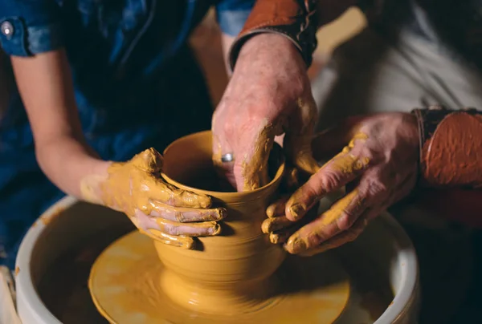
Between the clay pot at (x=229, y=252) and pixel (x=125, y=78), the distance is 0.428 m.
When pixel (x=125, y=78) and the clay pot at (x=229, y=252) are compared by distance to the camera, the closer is the clay pot at (x=229, y=252).
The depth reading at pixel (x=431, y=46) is 1.380 m.
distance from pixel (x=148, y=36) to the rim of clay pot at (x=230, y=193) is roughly 0.414 m
